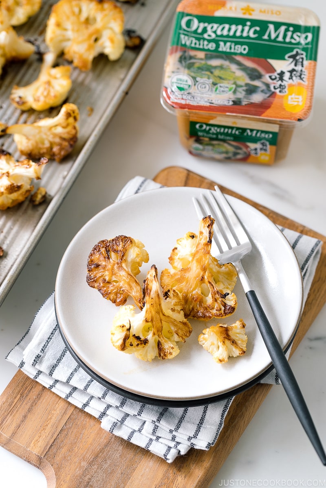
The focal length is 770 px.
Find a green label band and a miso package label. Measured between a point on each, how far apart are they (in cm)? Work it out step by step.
Green label band: at (244, 36), depth ~ 64.4 cm
Miso package label: at (234, 141), depth ~ 65.2 cm
Difference in the image plane ~ 8.7 cm
Depth difference = 65.2 - 64.4 = 0.8 cm
Straight-line distance = sqrt(difference in the image plane**2 + depth difference**2) = sqrt(8.7**2 + 0.8**2) = 8.7 cm
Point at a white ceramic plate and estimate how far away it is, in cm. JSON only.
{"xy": [159, 244], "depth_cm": 58.8}
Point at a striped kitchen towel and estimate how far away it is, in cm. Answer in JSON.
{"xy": [119, 408], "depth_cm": 55.8}
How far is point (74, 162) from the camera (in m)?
0.65
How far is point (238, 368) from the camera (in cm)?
53.4
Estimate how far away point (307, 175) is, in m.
0.69
